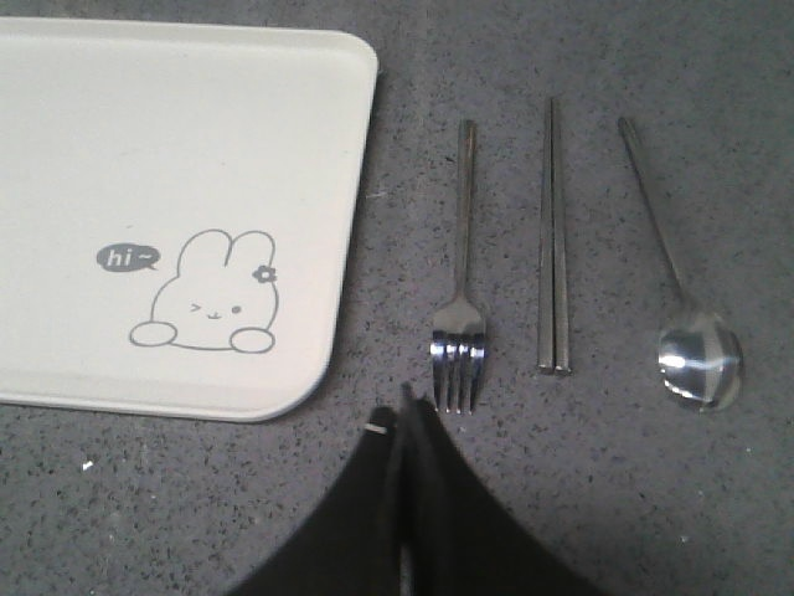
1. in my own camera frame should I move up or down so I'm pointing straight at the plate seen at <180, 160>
up
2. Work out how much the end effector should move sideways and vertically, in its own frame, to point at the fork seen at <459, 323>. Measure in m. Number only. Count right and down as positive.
(+0.027, +0.046)
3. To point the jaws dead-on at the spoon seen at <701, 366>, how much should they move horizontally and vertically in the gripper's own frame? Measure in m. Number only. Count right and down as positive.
(+0.132, +0.059)
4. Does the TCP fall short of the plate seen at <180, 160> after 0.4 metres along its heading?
no
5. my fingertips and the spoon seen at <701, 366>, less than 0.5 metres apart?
yes
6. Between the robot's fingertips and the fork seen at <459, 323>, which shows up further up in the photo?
the fork seen at <459, 323>
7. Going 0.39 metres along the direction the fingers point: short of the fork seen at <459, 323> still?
no
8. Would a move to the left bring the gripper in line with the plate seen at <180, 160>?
yes
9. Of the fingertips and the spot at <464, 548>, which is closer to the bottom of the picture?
the spot at <464, 548>
